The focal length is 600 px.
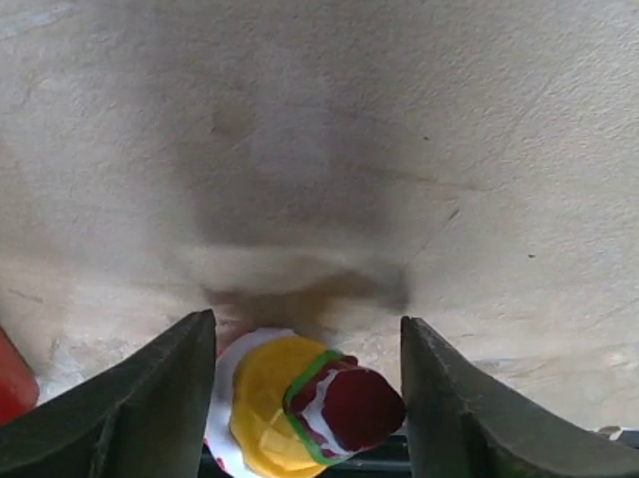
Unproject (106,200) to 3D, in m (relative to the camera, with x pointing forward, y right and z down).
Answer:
(0.121, -0.043, -0.008)

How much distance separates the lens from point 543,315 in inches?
5.96

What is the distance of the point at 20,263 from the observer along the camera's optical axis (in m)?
0.144

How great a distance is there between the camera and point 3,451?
6.8 centimetres

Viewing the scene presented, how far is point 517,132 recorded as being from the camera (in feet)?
0.326

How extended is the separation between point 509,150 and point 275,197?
45 millimetres

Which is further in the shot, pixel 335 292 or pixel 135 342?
pixel 135 342

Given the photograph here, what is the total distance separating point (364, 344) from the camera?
0.171 meters

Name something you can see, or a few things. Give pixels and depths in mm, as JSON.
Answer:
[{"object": "small yellow-and-red toy", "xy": [298, 410], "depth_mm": 129}]

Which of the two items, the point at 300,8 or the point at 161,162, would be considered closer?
the point at 300,8

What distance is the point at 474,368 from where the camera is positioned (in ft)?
0.339

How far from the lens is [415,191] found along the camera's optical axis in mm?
114

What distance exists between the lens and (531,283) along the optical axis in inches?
5.47

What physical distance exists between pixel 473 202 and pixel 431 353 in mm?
30

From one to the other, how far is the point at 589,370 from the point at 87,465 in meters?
0.154

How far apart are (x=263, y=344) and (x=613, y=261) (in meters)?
0.084

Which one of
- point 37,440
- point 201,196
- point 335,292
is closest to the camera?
point 37,440

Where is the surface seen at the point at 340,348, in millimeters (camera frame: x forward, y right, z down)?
(173, 6, 32)
